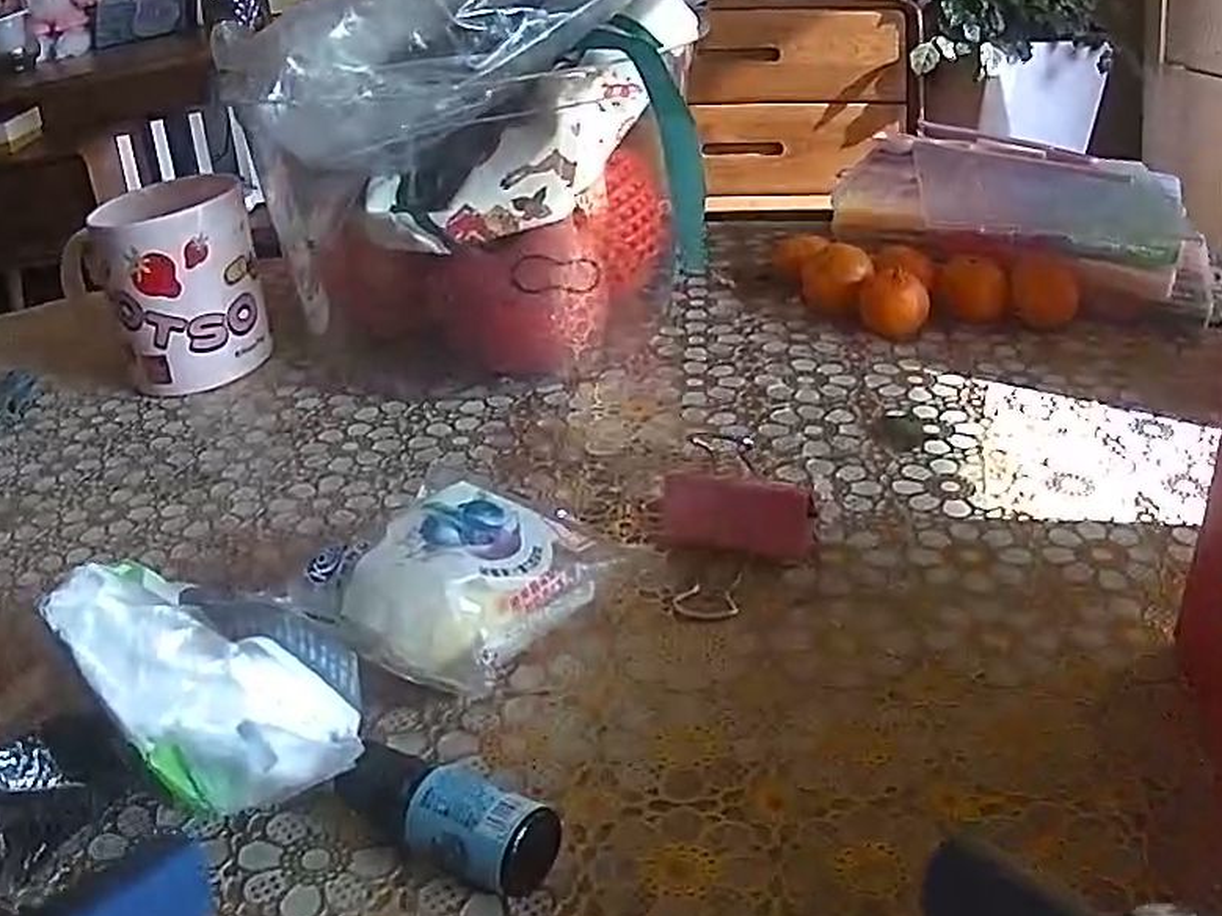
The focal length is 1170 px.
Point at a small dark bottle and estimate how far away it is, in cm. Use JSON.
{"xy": [496, 838], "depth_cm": 27.2}
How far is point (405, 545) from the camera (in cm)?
34.0
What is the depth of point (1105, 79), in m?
1.530
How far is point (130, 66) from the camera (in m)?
1.711
